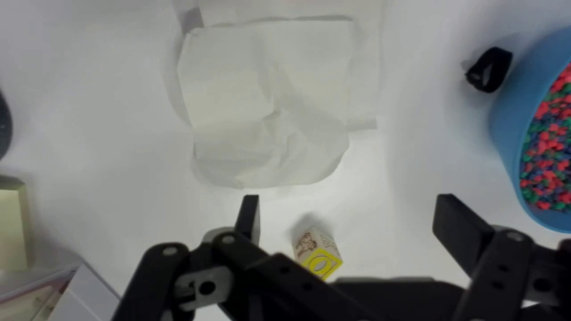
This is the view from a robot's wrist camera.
distance from camera to point (461, 250) (inches) = 5
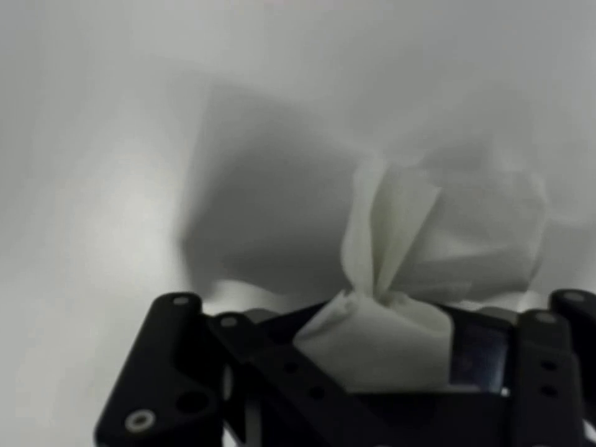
distance from camera to the white napkin at (386, 344) (inches) = 4
